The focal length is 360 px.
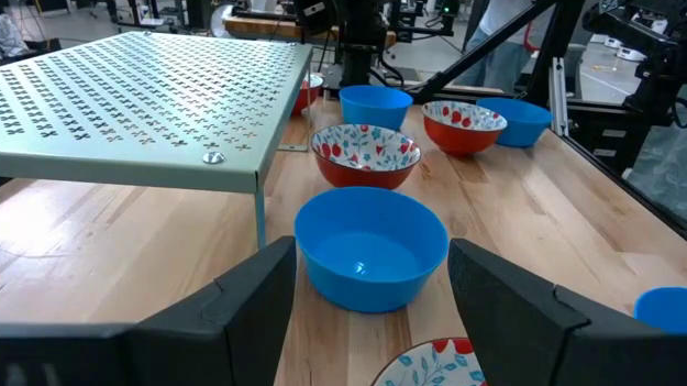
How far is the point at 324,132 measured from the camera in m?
0.427

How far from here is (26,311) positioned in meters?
0.255

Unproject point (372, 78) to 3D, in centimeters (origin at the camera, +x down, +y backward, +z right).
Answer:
(-23.5, -73.3, 5.9)

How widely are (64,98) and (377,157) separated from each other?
299 mm

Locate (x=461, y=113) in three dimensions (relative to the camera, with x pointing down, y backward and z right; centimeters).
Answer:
(-12.6, -56.3, 18.7)

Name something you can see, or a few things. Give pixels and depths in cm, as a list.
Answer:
- blue bowl (372, 246): 32.9 cm

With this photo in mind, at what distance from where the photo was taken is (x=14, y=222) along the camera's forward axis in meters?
0.333

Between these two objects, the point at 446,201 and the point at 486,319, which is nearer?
the point at 486,319

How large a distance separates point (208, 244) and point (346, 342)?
0.521ft

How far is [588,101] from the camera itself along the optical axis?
86.9cm

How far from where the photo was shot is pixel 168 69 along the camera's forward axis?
12.05 inches

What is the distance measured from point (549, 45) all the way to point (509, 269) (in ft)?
2.804

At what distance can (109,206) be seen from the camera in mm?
364

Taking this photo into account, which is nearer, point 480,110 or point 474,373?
point 474,373

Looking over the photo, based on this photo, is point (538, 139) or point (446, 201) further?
point (538, 139)

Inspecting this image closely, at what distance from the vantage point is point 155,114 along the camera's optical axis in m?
0.217

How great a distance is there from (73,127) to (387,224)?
0.801 feet

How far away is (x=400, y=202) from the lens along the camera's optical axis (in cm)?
32.0
